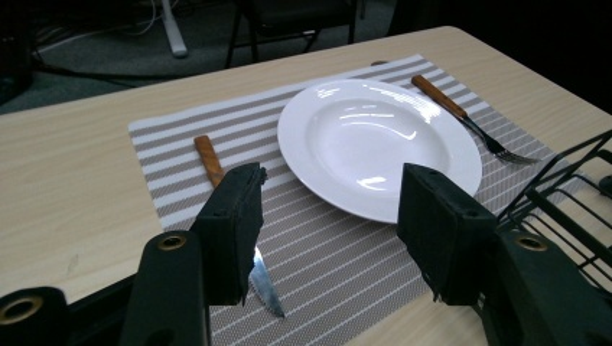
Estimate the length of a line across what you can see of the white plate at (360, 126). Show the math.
True size ≈ 20.7 cm
Edge pixels: (280, 115), (478, 187)
Apparent size = √((478 − 280)² + (187 − 115)²) = 211 px
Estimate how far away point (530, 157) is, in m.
0.38
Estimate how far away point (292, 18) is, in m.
1.06
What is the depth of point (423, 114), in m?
0.37
